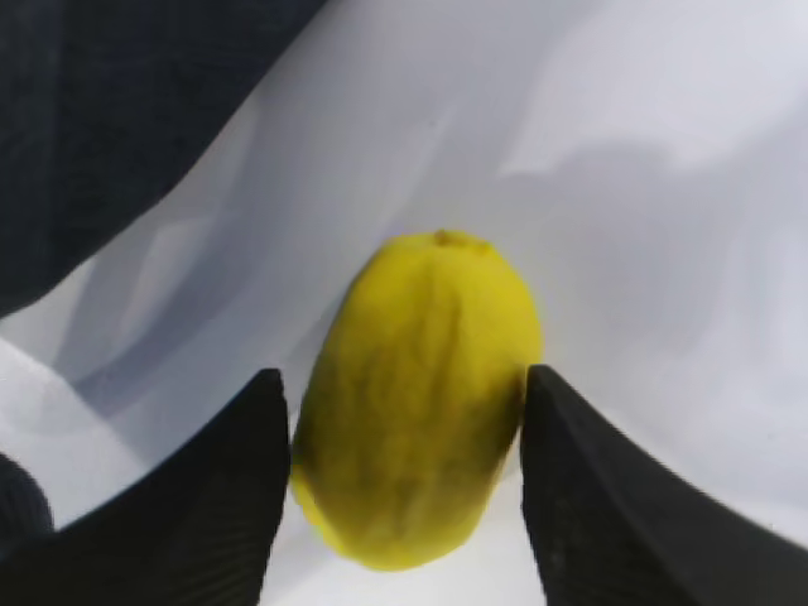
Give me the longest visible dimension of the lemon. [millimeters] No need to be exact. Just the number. 66
